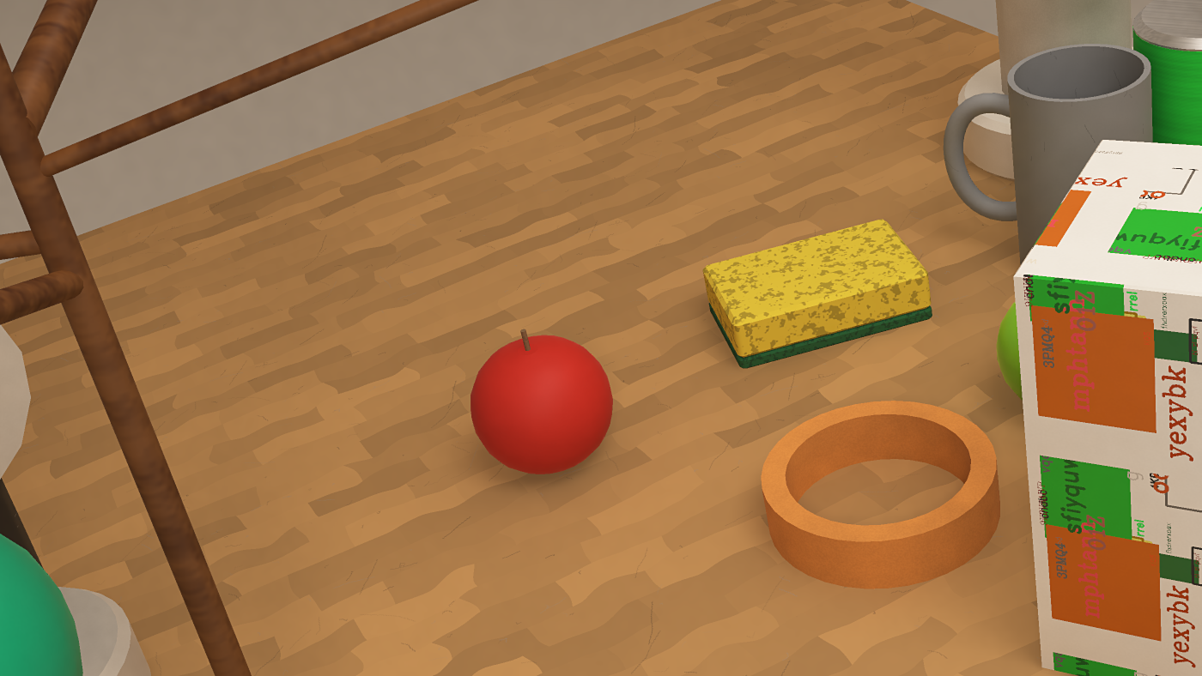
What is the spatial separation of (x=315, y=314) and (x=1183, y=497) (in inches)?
21.43

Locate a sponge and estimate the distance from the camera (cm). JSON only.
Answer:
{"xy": [816, 292], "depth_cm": 81.4}

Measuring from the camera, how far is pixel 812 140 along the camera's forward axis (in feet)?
3.353

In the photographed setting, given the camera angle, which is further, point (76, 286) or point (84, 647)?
point (84, 647)

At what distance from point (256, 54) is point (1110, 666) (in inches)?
132.40

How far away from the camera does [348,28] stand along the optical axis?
3.764 meters

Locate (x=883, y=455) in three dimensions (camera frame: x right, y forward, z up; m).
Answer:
(0.123, 0.736, -0.052)

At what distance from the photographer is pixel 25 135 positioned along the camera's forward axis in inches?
15.95

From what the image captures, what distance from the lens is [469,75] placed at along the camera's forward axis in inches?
133.16

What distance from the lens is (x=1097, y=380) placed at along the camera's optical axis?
53.2cm

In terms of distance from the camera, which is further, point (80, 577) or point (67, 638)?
point (80, 577)

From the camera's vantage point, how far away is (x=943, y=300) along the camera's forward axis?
0.838 meters

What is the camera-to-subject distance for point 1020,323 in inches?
21.07

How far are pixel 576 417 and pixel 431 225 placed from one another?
31.2cm

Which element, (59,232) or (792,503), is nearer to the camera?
(59,232)

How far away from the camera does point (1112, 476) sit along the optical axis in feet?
1.802

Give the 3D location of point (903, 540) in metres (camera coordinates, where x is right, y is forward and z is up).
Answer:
(0.117, 0.652, -0.079)

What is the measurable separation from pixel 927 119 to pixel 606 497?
15.21 inches
